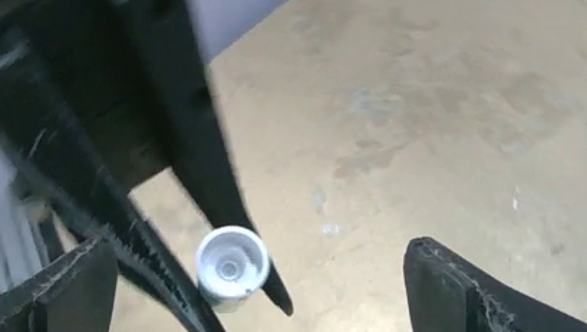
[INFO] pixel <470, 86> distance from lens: 61 centimetres.
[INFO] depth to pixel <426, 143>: 59 centimetres.
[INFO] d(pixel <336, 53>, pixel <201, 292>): 55 centimetres.
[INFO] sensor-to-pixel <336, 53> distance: 71 centimetres.
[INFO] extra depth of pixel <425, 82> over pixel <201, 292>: 44 centimetres.
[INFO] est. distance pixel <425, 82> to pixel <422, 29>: 8 centimetres.
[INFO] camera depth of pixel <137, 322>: 61 centimetres.
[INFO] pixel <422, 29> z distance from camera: 68 centimetres.
